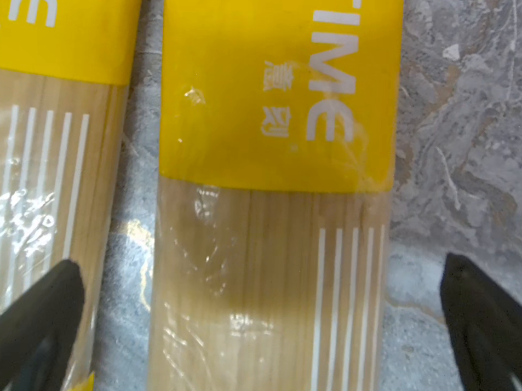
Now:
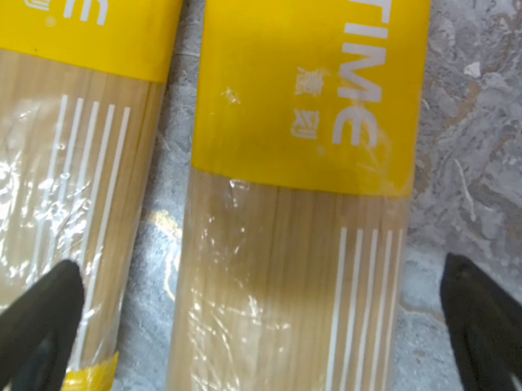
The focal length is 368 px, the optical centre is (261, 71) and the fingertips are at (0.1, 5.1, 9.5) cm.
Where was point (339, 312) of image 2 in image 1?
[321, 317]
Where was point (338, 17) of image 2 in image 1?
[305, 5]
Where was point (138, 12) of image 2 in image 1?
[91, 11]
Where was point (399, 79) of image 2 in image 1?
[374, 68]
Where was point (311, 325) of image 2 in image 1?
[293, 333]
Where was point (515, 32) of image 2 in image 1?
[493, 11]
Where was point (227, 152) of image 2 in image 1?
[194, 156]
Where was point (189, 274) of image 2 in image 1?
[162, 287]
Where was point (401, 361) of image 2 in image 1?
[390, 358]
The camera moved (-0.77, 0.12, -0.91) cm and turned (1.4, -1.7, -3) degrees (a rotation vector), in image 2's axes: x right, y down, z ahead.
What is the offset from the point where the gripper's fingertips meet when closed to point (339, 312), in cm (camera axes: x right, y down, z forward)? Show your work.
In image 1: (321, 317)
Lens distortion: small
With the camera's turn undone = (321, 317) rotated by (-1.4, 1.7, 3) degrees = (320, 335)
Shift in y = 335 − 312 = 23 px
Pixels from centre = 335 − 71 = 264 px
Depth = (focal length × move down − pixels from centre × move ahead) ÷ shift = (368 × 0.12 − 264 × (-0.91)) ÷ 23 = (44.16 − (-240.24)) ÷ 23 = 284.4 ÷ 23 = 12.4 cm
Right of the camera ≈ 2.6 cm
Down from the camera ≈ 7.6 cm
Offset = (right, down, depth) − fingertips = (2.6, 7.6, 12.4) − (0.1, 5.1, 9.5) = (2.5, 2.5, 2.9) cm
Between the fingers? no
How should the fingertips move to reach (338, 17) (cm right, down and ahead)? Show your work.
In image 1: (305, 5)
Lens distortion: small
With the camera's turn undone = (305, 5) rotated by (-1.4, 1.7, 3) degrees = (319, 17)
Shift in x = 319 − 338 = -19 px
Pixels from centre = 319 − 261 = 58 px
Depth = (focal length × move right − pixels from centre × move ahead) ÷ shift = (368 × (-0.77) − 58 × (-0.91)) ÷ (-19) = (-283.36 − (-52.78)) ÷ (-19) = -230.58 ÷ (-19) = 12.1 cm
Right of the camera = (x − centre x) × depth ÷ focal length = (338 − 261) × 12.1 ÷ 368 = 2.5 cm
Down from the camera = (y − centre y) × depth ÷ focal length = (17 − 71) × 12.1 ÷ 368 = -1.8 cm
Offset = (right, down, depth) − fingertips = (2.5, -1.8, 12.1) − (0.1, 5.1, 9.5) = (2.4, -6.9, 2.6) cm
Between the fingers? no
